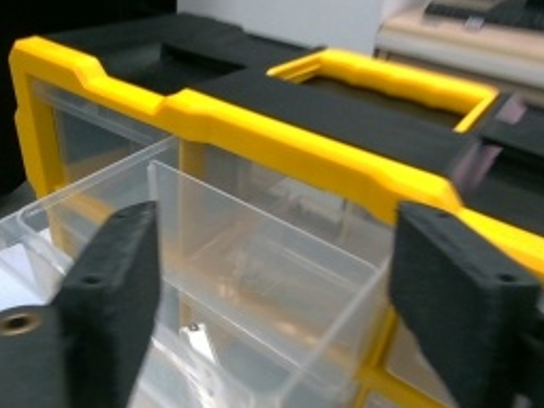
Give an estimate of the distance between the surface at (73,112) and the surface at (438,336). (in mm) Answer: My estimate is 241 mm.
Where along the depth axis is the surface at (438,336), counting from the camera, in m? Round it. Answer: 0.09 m from the camera.
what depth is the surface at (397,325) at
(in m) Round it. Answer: 0.21 m or so.
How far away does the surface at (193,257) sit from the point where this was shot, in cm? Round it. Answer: The depth is 23 cm.
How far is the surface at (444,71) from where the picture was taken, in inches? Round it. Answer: Approximately 47 in.
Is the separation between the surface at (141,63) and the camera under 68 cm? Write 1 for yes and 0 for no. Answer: 1
